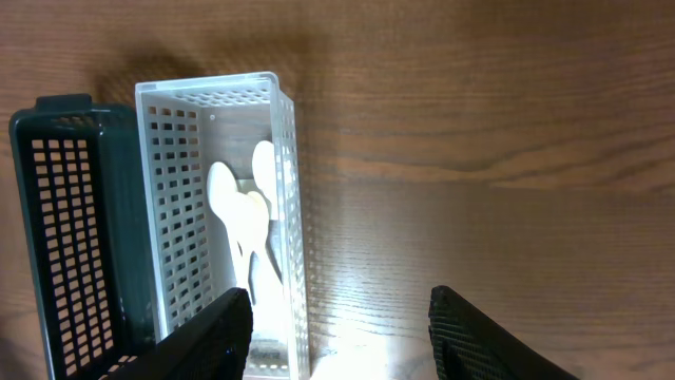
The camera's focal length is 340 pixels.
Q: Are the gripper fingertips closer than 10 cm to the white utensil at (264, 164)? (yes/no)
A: no
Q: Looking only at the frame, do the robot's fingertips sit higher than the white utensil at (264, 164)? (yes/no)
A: no
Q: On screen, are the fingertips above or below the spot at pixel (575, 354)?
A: above
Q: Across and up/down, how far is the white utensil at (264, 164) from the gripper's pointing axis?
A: left: 7.4 cm; down: 5.2 cm
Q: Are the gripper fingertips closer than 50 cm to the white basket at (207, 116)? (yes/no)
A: yes
